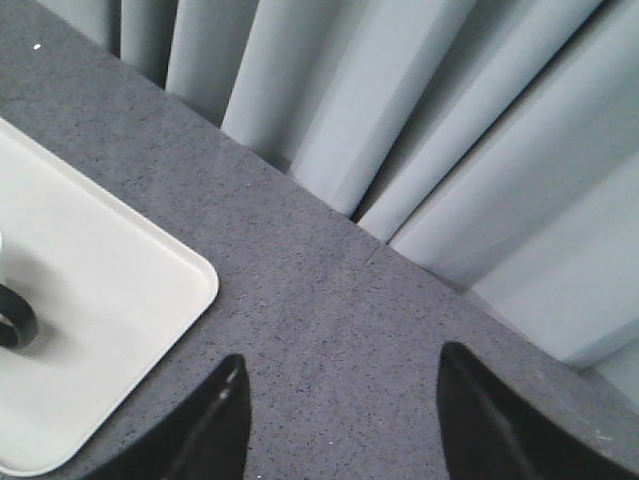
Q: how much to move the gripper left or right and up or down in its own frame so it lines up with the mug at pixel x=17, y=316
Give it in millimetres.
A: 215 millimetres to the left; 95 millimetres down
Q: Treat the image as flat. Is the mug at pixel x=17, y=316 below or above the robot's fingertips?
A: above
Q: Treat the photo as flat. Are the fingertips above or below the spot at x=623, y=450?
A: above
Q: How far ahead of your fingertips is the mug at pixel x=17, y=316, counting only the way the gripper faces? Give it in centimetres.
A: 21.0 centimetres
